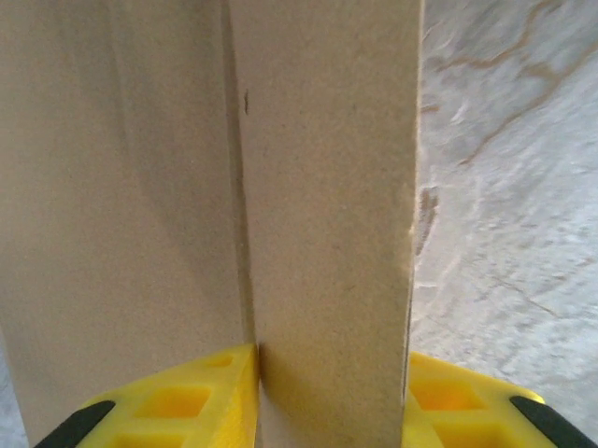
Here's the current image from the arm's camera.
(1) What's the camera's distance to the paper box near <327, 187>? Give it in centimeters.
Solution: 6.8
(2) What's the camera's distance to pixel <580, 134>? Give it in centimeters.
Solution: 9.7
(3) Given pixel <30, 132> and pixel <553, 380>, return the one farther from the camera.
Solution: pixel <30, 132>
